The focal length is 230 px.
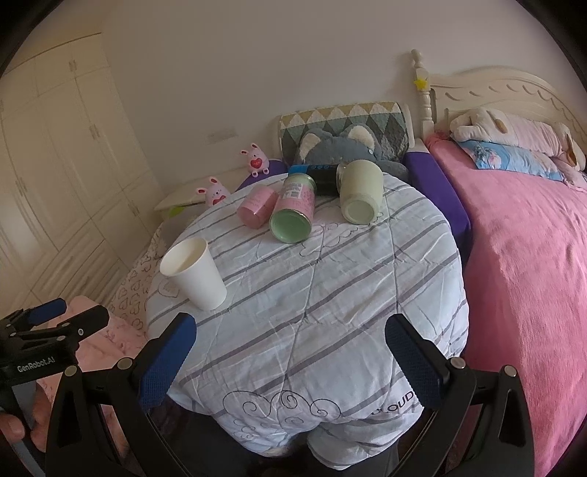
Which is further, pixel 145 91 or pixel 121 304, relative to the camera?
pixel 145 91

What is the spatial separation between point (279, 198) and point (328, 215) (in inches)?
3.75

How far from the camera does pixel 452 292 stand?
0.23m

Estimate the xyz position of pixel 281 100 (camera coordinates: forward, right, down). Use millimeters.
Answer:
(1130, -44, -899)

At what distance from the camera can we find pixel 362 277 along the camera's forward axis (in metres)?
0.27

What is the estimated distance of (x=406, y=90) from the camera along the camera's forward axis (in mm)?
861

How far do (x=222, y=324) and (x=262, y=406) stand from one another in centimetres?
12.2

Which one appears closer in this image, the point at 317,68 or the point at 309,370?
the point at 309,370

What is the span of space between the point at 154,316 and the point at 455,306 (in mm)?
450

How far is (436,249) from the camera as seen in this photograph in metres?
0.27

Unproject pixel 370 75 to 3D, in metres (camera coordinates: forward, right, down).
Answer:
(0.871, 0.431, -0.936)

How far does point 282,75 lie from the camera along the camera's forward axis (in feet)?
3.32

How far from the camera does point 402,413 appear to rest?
0.18 m

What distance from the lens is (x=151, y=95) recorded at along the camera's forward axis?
124.9cm

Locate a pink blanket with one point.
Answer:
(532,275)

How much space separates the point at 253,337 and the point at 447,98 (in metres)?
1.36

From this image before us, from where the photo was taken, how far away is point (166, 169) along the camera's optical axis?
1757 mm

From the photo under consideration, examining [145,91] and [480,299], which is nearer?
[480,299]
